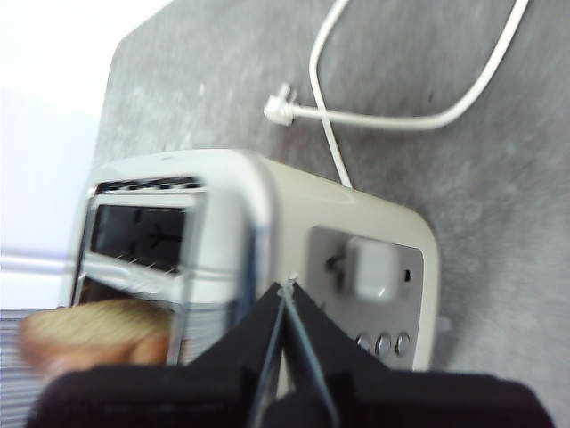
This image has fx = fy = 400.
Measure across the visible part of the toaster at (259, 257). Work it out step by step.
Real size: about 27.1 cm
Endpoints: (71, 253), (438, 262)
Size in pixels = sqrt((438 - 71)^2 + (262 - 253)^2) = 367 px
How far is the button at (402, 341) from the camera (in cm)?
22.4
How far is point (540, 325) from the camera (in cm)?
24.8
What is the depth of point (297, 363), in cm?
10.1
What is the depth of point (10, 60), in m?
0.836
